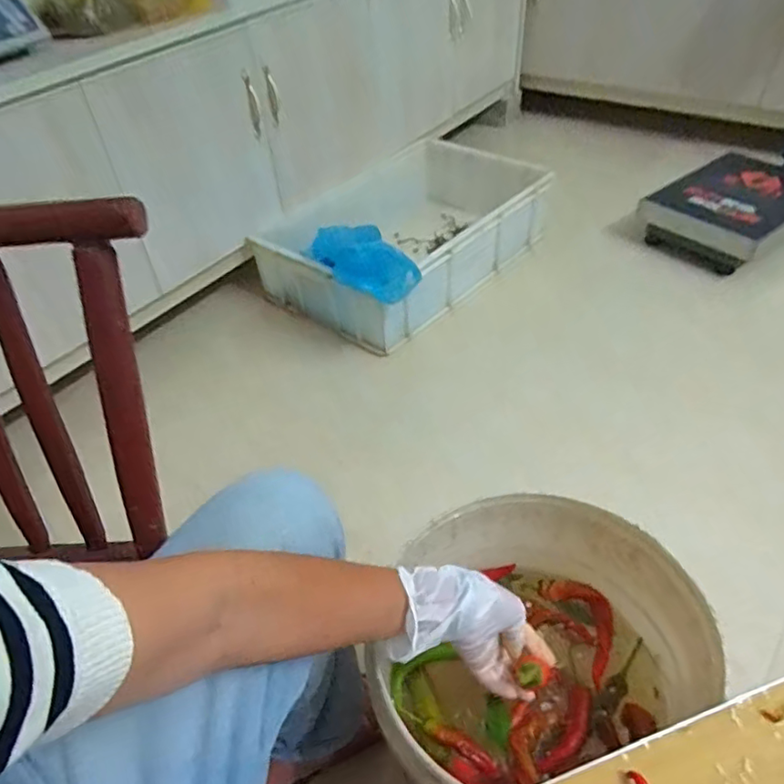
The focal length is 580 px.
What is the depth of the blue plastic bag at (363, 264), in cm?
120.6
